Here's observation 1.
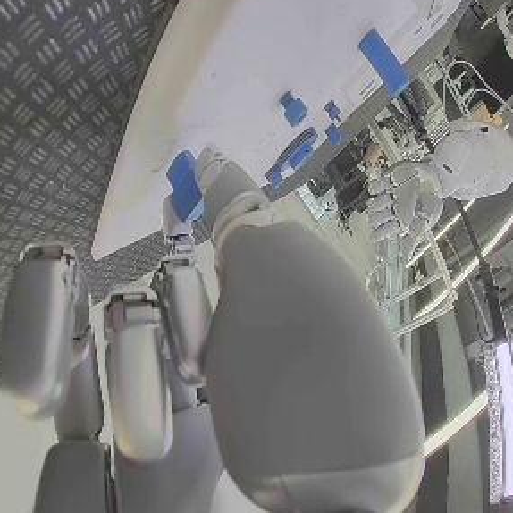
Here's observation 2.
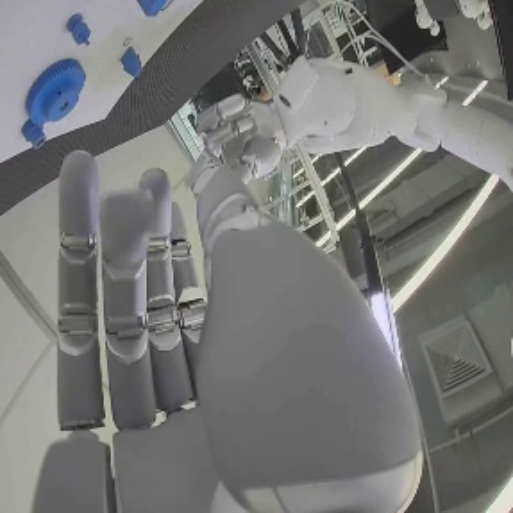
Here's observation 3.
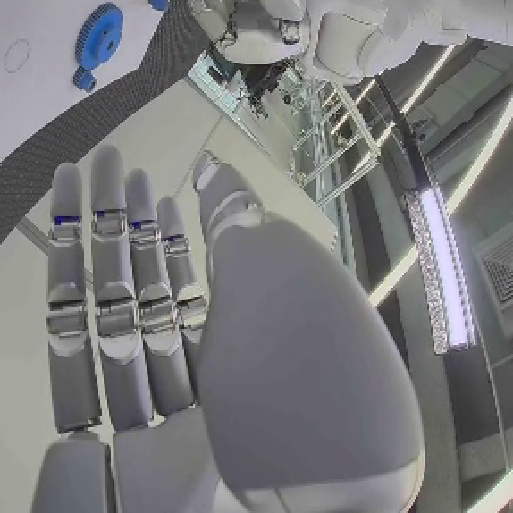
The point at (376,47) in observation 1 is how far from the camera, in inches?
about 5.1 in
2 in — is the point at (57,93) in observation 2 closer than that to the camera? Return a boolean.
false
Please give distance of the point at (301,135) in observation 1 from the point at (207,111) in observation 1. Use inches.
about 8.1 in
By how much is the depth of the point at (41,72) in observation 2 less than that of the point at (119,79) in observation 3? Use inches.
7.2 in
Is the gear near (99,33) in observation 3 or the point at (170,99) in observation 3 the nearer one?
the gear near (99,33) in observation 3
